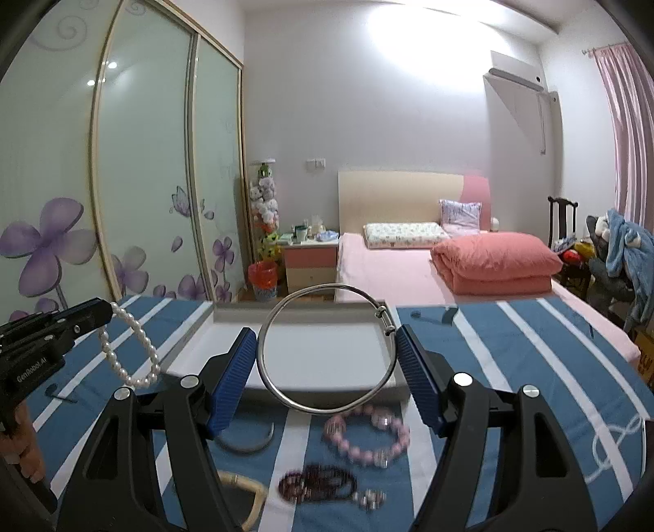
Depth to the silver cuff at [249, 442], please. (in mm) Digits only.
210
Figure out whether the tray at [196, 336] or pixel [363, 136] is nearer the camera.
tray at [196, 336]
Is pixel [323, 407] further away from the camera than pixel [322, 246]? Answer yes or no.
No.
